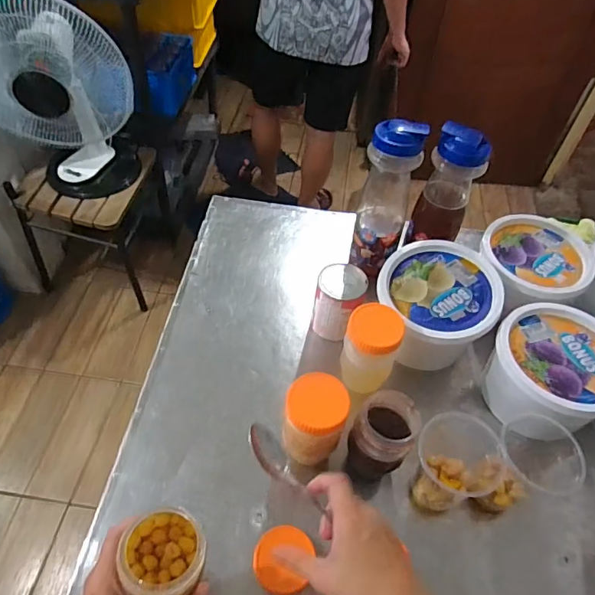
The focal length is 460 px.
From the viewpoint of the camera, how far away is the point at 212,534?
558 mm

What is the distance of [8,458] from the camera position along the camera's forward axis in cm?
146.6

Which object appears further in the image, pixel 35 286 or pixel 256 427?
pixel 35 286

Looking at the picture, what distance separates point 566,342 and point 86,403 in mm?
1497

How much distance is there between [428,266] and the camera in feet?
2.325

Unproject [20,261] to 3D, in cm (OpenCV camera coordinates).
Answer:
(-106.0, -13.2, 179.6)

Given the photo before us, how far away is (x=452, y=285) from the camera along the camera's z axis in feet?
2.256

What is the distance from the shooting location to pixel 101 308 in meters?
1.893

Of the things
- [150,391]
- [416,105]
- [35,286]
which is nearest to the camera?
[150,391]

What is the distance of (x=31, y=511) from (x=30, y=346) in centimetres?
64.8

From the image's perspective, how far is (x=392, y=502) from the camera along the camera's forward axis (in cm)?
58.5

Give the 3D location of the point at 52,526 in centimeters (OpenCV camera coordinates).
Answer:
(-72.5, 68.0, 133.6)

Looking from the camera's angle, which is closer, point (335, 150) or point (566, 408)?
point (566, 408)

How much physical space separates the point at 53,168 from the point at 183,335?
120.2 cm

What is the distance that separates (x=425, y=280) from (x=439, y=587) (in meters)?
0.403

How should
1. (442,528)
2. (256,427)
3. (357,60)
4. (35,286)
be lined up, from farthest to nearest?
(35,286) → (357,60) → (442,528) → (256,427)

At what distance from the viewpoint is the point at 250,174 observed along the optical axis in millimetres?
2437

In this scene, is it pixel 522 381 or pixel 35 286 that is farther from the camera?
pixel 35 286

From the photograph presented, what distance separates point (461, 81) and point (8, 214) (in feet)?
7.089

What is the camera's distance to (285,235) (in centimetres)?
92.3

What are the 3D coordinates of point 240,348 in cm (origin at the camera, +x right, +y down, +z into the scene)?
(-9.1, 8.2, 73.3)

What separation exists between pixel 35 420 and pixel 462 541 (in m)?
1.492

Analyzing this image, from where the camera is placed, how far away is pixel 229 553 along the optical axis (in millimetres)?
543
